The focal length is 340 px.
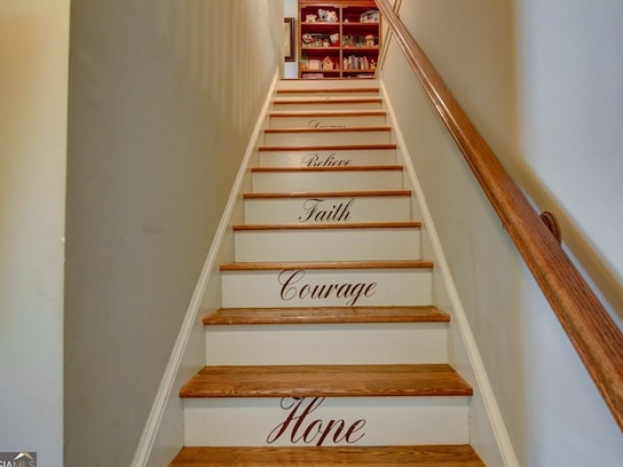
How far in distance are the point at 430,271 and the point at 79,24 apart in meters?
1.26

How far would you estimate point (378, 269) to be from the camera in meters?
1.38

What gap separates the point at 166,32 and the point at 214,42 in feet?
1.61

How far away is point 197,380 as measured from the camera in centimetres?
110

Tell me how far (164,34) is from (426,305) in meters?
1.27

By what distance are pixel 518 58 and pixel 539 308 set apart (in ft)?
1.77

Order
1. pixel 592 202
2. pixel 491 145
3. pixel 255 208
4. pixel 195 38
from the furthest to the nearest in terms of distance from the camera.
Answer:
pixel 255 208
pixel 195 38
pixel 491 145
pixel 592 202

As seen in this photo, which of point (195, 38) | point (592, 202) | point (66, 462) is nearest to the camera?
point (592, 202)

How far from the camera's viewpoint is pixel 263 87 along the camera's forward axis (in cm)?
264

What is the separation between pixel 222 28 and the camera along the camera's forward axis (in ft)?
5.15

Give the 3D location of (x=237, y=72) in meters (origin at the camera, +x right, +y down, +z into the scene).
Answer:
(-0.39, -0.85, 1.85)

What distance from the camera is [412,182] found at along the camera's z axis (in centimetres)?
172

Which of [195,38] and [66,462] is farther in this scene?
[195,38]

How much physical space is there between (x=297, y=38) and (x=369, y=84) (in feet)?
8.35

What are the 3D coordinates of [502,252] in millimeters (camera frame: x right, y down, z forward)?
(462, 46, 808)

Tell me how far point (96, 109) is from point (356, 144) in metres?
1.78

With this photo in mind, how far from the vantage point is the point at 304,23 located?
5.08 m

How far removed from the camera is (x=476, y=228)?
3.16ft

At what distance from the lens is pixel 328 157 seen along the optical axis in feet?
7.09

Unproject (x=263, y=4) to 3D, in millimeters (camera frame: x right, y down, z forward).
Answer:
(-366, -1801, 2723)

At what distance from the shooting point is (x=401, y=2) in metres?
2.01

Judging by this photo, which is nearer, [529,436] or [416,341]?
[529,436]

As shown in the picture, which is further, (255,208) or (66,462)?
(255,208)
